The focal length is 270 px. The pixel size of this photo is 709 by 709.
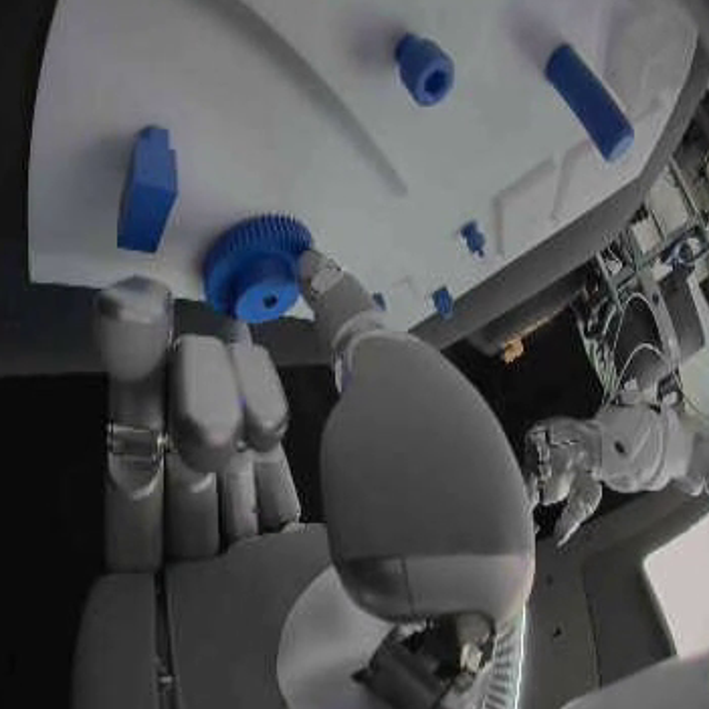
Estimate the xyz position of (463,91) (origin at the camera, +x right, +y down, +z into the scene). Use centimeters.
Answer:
(4.7, -8.2, 8.7)

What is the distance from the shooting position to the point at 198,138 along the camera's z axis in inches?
2.64

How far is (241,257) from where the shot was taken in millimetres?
107

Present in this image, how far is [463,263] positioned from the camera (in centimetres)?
25.3

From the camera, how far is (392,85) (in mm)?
77

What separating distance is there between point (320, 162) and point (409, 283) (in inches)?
6.04

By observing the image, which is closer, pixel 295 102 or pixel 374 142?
pixel 295 102

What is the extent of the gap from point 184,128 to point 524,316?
1.586 meters

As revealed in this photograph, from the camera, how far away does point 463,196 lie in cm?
15.6

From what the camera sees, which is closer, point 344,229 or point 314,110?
point 314,110

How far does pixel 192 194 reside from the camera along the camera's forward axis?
0.271 ft

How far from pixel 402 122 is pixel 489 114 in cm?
4.6

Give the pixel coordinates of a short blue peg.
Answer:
[425,67]

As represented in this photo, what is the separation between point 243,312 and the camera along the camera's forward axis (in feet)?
0.398

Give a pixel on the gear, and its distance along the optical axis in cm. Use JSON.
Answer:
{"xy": [255, 265], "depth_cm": 11.2}

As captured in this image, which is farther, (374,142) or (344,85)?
(374,142)

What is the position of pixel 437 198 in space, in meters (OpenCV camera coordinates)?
(0.050, -0.072, 0.149)

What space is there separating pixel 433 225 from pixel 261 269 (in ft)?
0.388

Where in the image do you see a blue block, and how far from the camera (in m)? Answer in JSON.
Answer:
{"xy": [148, 184], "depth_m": 0.047}

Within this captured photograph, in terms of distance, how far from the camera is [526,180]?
0.520ft
